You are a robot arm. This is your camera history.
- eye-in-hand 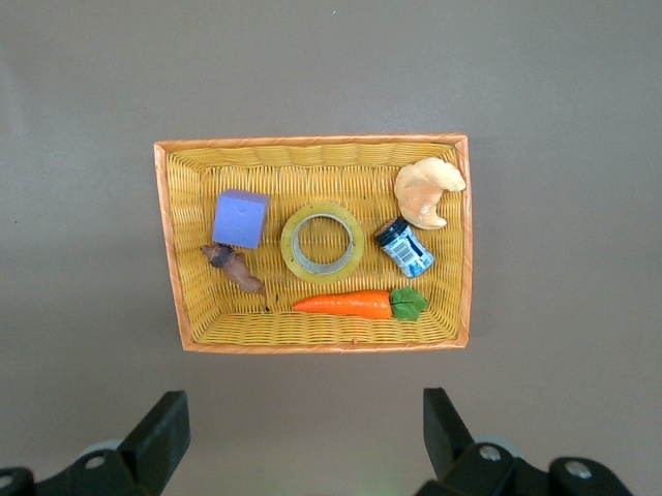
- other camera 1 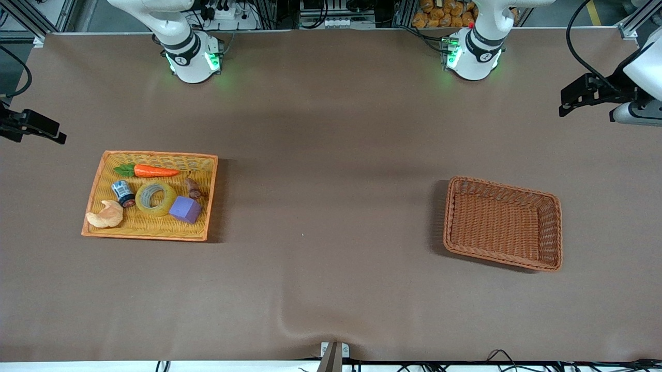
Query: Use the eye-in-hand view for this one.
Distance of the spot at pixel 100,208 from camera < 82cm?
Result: yes
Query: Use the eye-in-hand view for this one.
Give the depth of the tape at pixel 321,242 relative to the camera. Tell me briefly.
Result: Depth: 58.2cm.
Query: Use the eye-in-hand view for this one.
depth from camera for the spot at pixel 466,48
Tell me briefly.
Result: 53.1cm from the camera.
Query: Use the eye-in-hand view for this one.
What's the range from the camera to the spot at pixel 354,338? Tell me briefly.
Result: Around 56.1cm.
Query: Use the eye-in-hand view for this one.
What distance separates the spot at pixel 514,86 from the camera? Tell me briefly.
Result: Somewhere near 53.9cm.
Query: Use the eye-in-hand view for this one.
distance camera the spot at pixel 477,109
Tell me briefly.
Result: 54.5cm.
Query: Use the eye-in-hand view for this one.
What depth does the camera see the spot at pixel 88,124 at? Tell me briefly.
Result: Its depth is about 55.9cm.
